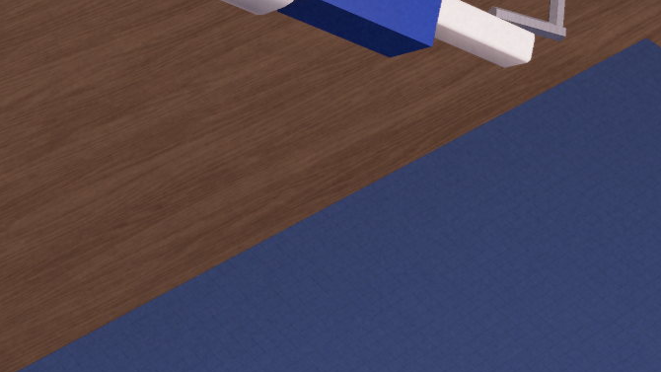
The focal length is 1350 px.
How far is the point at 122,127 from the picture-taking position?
7.332 ft

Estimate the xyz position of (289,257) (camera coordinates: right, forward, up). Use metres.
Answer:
(-0.026, 0.867, -0.046)

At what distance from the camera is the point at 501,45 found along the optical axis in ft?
1.554

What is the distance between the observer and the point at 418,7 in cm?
45.0

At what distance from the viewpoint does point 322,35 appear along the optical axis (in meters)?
2.433

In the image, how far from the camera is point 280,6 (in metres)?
0.430

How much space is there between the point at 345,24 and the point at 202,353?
0.398 m

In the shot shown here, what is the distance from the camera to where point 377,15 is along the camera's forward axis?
441 millimetres

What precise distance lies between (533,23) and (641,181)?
464 millimetres

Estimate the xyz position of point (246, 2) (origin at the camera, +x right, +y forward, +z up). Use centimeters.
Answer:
(-2.7, 43.4, 5.9)

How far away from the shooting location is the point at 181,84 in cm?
232.1

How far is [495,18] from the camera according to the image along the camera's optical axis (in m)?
0.473

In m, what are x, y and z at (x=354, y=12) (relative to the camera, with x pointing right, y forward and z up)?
(0.008, 0.437, 0.056)

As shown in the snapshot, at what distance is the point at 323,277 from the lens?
854mm
